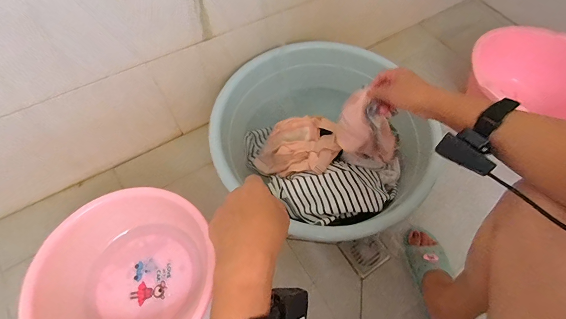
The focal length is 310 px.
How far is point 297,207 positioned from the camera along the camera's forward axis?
2.308 feet

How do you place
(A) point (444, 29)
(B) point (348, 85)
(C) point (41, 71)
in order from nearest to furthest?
(C) point (41, 71)
(B) point (348, 85)
(A) point (444, 29)

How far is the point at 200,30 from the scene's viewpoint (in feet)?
2.286

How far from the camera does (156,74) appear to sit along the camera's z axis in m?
0.735

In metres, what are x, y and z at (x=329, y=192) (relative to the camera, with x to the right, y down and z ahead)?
(0.105, 0.072, 0.685)

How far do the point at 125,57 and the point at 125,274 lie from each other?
0.499 metres

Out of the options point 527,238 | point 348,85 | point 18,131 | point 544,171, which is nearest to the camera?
point 544,171

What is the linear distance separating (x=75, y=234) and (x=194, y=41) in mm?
516

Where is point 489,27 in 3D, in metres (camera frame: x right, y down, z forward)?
(0.807, -0.514, 1.140)

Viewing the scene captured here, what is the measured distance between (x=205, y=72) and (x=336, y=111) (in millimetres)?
404

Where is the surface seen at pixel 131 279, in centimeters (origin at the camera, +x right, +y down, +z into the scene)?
(-35.6, 28.2, 75.7)

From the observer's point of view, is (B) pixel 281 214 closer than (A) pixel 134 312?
Yes

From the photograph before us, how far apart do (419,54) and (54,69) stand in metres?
1.143

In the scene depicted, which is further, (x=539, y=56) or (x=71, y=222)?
(x=539, y=56)

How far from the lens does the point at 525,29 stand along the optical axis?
3.001ft

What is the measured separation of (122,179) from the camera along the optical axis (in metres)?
0.870

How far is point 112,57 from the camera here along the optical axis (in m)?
0.650

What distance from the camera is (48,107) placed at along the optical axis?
65.7 centimetres

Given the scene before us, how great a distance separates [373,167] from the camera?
0.749 m

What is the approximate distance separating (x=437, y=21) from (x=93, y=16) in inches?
44.45

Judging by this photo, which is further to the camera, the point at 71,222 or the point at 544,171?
the point at 71,222

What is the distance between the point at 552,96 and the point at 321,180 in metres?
0.843

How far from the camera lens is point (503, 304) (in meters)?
0.405
